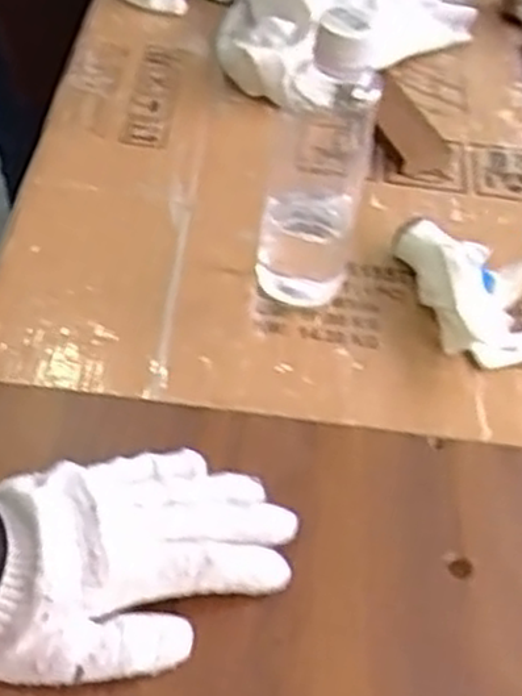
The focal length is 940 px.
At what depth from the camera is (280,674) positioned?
1.388ft

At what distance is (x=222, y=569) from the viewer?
1.410 ft

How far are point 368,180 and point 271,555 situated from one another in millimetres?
332

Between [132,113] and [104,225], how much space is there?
12.4 cm

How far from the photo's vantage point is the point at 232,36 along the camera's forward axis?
788mm

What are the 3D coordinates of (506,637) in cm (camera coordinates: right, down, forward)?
(11.7, 13.8, 44.8)

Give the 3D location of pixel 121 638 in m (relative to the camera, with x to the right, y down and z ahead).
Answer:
(-0.061, 0.127, 0.405)

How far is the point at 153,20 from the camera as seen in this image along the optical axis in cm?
82.0

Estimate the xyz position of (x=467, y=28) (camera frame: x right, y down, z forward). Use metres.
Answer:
(0.177, -0.275, 0.835)

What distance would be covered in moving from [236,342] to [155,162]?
0.19 m

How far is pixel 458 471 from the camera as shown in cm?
51.8

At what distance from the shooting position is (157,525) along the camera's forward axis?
0.44m

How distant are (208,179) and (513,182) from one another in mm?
222

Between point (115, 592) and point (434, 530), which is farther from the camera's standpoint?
point (434, 530)

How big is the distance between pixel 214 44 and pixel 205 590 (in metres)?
0.53

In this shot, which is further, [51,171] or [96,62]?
[96,62]

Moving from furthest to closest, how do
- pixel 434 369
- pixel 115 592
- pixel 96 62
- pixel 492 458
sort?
1. pixel 96 62
2. pixel 434 369
3. pixel 492 458
4. pixel 115 592

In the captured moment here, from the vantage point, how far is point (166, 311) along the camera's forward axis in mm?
595

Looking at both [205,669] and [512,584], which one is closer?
[205,669]

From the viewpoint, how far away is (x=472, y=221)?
0.68 m

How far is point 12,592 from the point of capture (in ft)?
1.30

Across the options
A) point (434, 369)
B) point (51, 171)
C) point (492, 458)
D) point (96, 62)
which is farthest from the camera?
point (96, 62)

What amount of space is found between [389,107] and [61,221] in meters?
0.28
